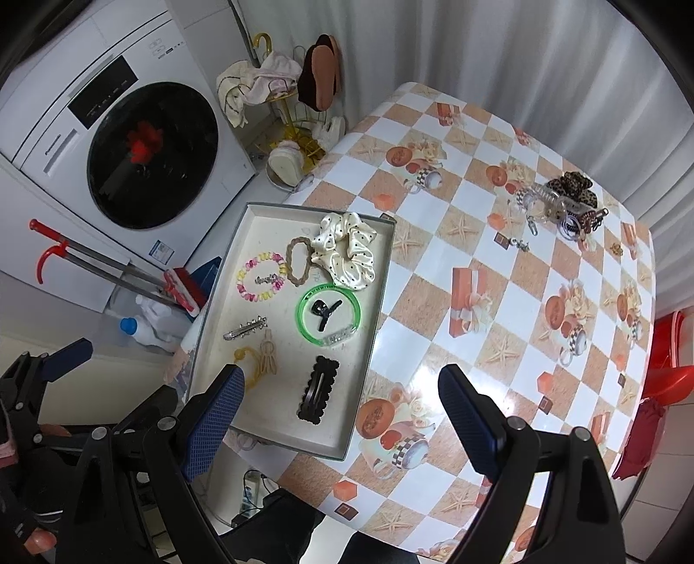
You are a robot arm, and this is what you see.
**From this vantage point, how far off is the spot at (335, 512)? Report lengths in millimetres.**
262

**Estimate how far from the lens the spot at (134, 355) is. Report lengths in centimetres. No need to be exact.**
66

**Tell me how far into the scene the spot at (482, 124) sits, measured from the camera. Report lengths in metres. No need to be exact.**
0.42

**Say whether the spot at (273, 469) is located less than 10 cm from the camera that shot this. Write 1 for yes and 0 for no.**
0

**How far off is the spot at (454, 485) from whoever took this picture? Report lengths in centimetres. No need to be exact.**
26

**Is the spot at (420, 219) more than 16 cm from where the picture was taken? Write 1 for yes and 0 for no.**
1

